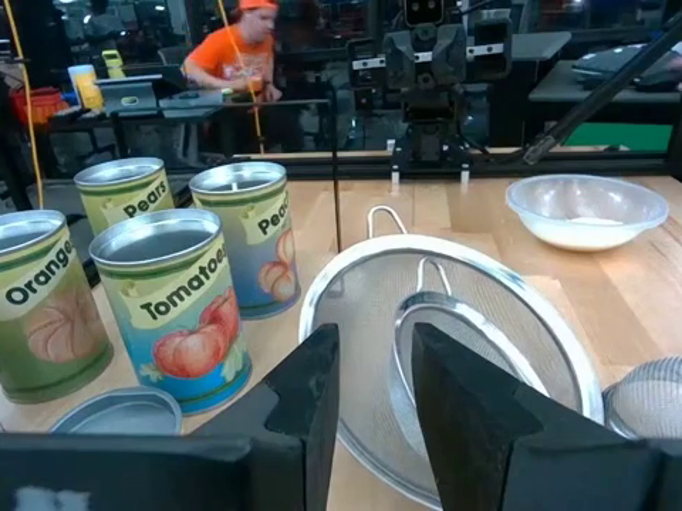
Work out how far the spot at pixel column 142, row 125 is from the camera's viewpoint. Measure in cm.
about 214.9 centimetres
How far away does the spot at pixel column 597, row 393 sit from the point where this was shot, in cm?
about 26.9 centimetres
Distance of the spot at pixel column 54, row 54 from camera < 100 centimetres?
no
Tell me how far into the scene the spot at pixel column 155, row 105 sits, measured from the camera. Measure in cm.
about 208.5 centimetres
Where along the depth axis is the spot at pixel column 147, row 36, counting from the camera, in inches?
about 111.6 inches
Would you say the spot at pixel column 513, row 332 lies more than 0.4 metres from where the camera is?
no
